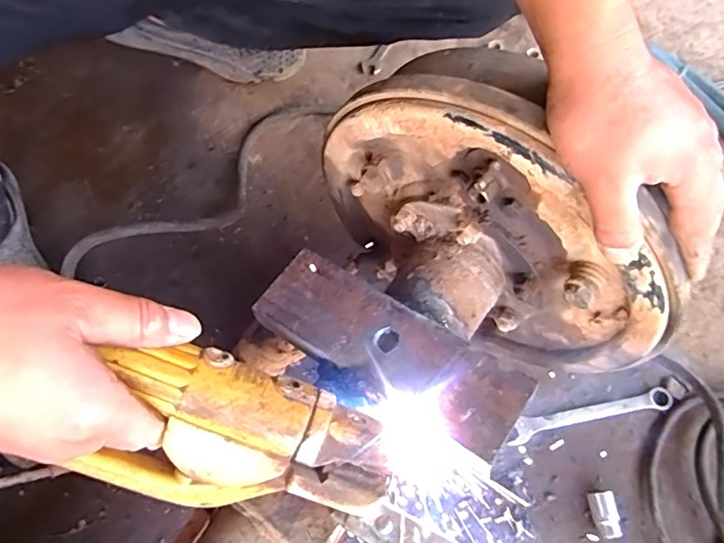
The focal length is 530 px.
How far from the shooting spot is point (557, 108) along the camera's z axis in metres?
0.28

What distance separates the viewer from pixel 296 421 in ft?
0.90

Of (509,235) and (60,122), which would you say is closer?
(509,235)

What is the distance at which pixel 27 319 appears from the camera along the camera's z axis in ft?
0.73

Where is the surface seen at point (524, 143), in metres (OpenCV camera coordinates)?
(0.095, -0.075, 0.310)

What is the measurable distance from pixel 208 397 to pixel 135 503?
31.0 centimetres

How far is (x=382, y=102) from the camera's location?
1.187 feet

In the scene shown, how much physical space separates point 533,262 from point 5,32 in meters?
0.41

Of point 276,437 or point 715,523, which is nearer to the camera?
point 276,437

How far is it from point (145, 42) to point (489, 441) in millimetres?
606

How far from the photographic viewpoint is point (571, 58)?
0.27 meters

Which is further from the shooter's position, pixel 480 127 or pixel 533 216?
pixel 533 216

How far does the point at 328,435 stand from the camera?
27.5cm

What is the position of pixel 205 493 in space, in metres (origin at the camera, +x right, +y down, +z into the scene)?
(-0.084, 0.119, 0.287)

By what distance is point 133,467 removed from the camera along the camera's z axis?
0.28 meters

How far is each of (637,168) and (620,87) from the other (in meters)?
0.04

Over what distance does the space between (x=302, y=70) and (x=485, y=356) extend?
1.682ft

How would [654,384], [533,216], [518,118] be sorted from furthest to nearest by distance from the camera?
1. [654,384]
2. [533,216]
3. [518,118]

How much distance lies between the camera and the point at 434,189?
0.40 meters

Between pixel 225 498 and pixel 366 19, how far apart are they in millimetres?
416

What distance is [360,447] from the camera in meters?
0.28

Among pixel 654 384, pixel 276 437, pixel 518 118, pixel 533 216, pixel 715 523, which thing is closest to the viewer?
pixel 276 437

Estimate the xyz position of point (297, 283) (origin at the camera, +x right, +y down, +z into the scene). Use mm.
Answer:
(-49, 9, 404)
